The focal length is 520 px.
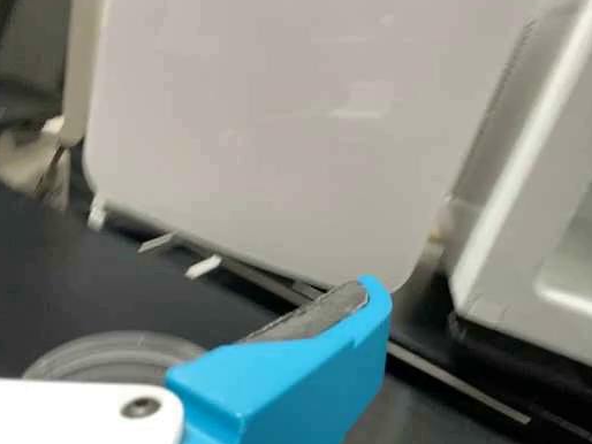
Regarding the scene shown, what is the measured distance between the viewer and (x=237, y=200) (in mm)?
378

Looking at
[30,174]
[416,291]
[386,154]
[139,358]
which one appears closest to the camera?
[139,358]

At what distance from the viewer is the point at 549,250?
0.966 feet

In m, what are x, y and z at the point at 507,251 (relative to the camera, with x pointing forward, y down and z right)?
(0.300, 0.017, 0.122)

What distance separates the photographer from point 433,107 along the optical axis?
1.060ft

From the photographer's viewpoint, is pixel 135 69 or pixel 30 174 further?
pixel 30 174

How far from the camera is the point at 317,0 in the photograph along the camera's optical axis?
32.1 centimetres

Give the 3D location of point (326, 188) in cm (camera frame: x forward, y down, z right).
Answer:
(35.6, -2.3, 2.1)

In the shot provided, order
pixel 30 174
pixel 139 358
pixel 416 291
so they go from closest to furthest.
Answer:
pixel 139 358, pixel 416 291, pixel 30 174

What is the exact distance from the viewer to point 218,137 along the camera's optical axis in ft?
1.208

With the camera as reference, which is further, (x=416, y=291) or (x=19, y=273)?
(x=416, y=291)

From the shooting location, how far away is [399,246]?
360mm

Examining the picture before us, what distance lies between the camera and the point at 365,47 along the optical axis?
1.054ft

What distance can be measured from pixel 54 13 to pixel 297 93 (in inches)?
35.55

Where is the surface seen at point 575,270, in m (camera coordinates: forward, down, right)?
(0.367, 0.035, 0.198)

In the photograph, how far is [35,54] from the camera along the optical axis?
107.8 centimetres

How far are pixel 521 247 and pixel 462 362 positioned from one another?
0.102 metres

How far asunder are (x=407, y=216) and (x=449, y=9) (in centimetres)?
13.0

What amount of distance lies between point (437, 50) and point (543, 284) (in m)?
0.155

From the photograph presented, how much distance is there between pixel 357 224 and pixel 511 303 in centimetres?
11.0

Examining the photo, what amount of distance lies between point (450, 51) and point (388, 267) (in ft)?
0.484

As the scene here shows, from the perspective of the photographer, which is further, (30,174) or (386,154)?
(30,174)

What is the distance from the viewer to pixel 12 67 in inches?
43.56
